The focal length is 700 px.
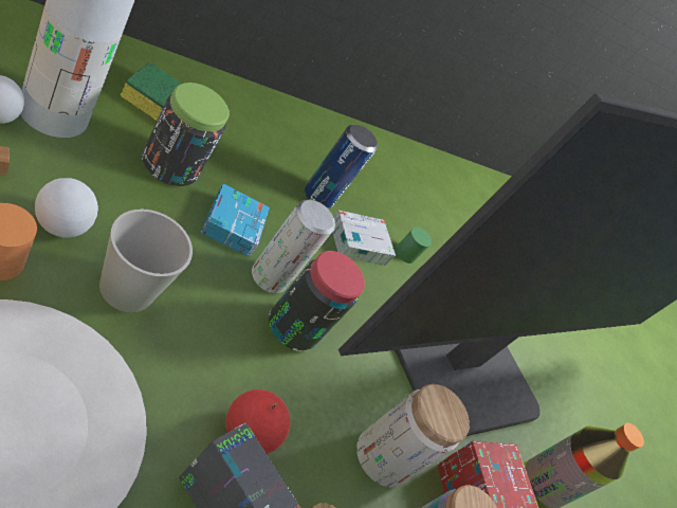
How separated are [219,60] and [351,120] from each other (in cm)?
26.4

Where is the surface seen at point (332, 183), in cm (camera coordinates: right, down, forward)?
(-0.9, -10.3, 101.8)

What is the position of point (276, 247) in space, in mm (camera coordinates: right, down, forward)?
(-76, -8, 850)

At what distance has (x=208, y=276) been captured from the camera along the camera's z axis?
86.2cm

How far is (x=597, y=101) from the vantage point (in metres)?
0.51

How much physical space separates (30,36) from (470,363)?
2.514ft

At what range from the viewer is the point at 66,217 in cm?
74.1

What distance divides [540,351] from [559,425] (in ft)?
0.43

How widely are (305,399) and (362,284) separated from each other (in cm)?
15.4

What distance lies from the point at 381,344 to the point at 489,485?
211 millimetres

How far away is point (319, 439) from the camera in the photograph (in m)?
0.80

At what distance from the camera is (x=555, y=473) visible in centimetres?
87.6

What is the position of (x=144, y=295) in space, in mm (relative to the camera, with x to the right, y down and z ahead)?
(-209, 45, 741)

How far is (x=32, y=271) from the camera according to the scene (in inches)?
29.06

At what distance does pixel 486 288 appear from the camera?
0.73 meters

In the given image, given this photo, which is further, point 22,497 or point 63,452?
point 63,452

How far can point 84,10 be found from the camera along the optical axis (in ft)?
2.44

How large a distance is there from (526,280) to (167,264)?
39.6 centimetres

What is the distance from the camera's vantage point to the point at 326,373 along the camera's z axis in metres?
0.87
